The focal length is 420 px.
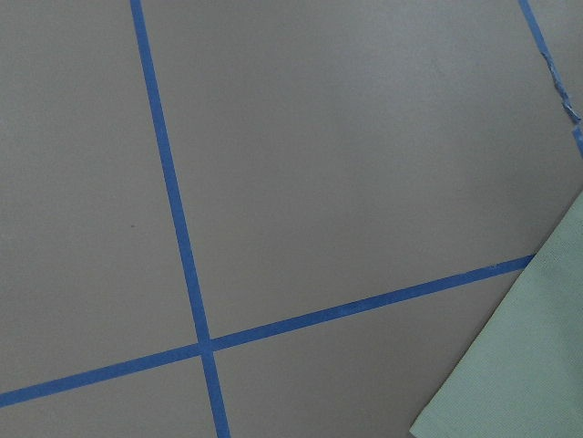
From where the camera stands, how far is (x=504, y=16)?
44.6 centimetres

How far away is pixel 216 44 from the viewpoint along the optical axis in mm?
406

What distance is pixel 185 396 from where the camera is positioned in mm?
339

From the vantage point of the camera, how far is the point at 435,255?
0.383 metres

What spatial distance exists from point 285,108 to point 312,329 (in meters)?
0.204

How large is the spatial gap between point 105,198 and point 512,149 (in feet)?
1.256

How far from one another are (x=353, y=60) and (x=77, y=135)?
266 mm

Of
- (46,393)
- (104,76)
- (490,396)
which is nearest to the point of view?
(46,393)

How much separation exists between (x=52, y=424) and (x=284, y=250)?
0.226 m

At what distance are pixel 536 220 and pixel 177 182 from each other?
335 mm

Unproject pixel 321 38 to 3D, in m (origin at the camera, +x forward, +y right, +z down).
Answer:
(0.418, 0.029, -0.180)

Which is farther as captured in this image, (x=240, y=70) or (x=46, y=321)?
(x=240, y=70)

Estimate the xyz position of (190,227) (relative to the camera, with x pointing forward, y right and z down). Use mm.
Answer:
(367, -88, 5)

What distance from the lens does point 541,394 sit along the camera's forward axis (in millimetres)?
366

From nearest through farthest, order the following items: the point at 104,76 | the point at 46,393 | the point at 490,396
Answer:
the point at 46,393 → the point at 490,396 → the point at 104,76

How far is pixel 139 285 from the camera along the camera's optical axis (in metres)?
0.353

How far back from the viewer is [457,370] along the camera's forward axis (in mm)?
363

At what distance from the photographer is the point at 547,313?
0.381 meters

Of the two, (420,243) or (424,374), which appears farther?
(420,243)

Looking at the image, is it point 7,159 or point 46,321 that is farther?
point 7,159

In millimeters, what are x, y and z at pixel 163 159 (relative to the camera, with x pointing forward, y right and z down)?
(377, -114, -55)

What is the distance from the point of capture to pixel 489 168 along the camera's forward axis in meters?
0.407

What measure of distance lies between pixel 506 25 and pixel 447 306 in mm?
303
